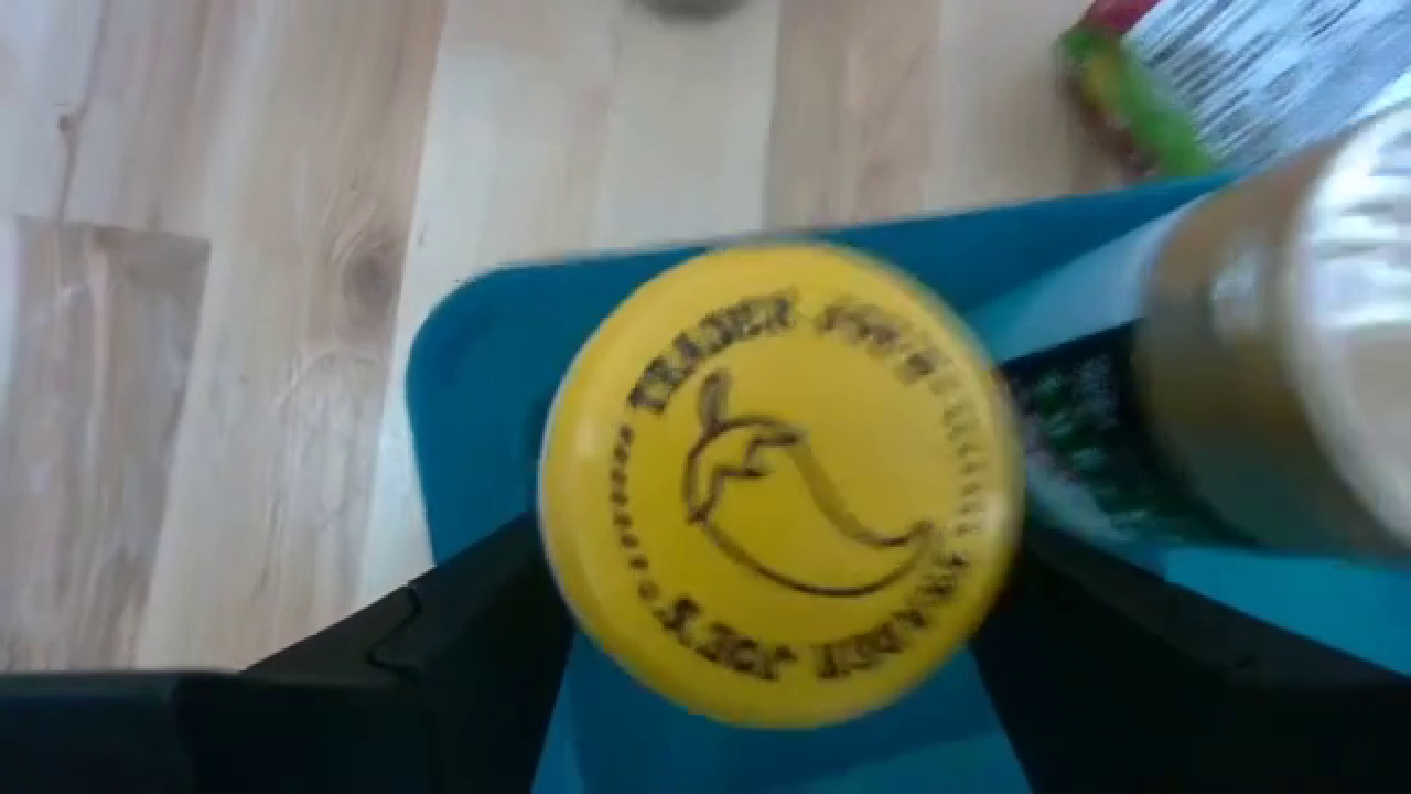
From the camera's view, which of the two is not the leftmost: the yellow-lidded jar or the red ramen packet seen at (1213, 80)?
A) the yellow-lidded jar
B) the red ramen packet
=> B)
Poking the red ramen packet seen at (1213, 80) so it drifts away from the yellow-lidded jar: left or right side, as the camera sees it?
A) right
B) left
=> B)
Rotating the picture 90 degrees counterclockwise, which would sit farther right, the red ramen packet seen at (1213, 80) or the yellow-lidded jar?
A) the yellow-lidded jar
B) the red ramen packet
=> A)
